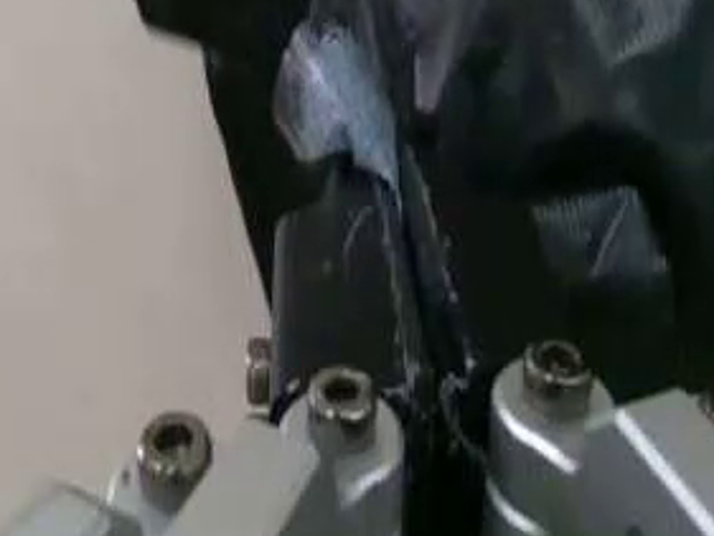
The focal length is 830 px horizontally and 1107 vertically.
> Which would the camera see as farther away: pixel 19,82 or pixel 303,257? Use a full sentence.
Comparing how far pixel 19,82 and pixel 303,257 are from the camera, the farther is pixel 19,82.
> Which would the camera see as farther away: pixel 8,242 or pixel 189,186? Use a full sentence.
Comparing how far pixel 8,242 and pixel 189,186 are from the camera, the farther is pixel 8,242.
> Work out how far pixel 110,166 is from the camera's viewpoint. Use a full sentence.
Pixel 110,166 has a depth from the camera of 37.0 cm.
> how far is pixel 303,257 from pixel 19,82 in real life
Use a full sentence.
The distance separating pixel 19,82 and pixel 303,257 is roughly 31.1 cm.
> Tell me how far it is between pixel 207,318 and pixel 8,242. Use a full sentence.
The distance from pixel 207,318 to pixel 8,242 is 12.9 cm.
